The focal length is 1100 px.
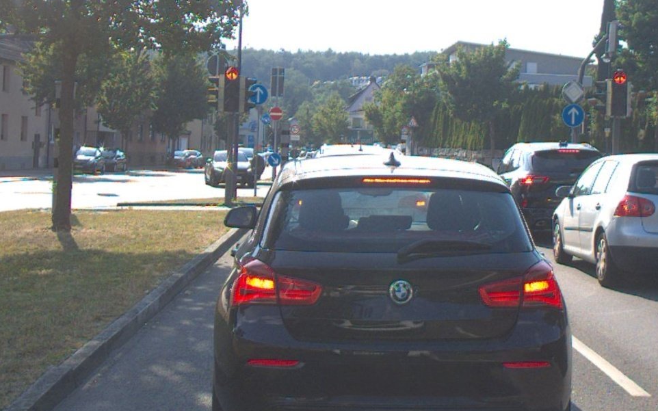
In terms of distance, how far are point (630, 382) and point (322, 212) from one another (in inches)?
99.0

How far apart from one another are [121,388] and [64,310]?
2464mm

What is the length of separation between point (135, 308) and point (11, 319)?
3.76 ft

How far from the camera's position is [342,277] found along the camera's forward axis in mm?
4800

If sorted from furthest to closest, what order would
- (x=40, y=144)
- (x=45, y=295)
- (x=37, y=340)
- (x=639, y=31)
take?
(x=40, y=144) > (x=639, y=31) > (x=45, y=295) > (x=37, y=340)

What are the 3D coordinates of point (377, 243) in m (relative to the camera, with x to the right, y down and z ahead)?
(0.22, 0.17, 5.03)

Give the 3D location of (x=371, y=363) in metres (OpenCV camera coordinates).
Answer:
(0.19, 0.68, 5.02)

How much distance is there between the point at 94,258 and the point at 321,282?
30.2ft

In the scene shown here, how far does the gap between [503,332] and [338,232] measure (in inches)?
35.6

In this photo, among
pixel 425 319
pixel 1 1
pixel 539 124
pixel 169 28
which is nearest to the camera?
pixel 425 319

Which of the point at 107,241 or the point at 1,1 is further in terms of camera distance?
the point at 107,241

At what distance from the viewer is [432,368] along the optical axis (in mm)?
4945

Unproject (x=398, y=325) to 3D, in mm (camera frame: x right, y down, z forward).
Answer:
(304, 496, 4855)

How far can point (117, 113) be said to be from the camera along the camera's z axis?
248 ft

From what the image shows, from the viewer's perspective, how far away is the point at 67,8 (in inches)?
744

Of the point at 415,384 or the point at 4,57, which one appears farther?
the point at 4,57

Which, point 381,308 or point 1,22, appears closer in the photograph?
point 381,308

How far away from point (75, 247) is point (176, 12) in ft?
11.6

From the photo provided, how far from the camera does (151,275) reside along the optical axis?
11.9m

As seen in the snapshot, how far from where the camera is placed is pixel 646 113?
62.3m

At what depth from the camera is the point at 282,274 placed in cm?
495

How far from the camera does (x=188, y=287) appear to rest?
1201cm

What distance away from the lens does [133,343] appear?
851cm
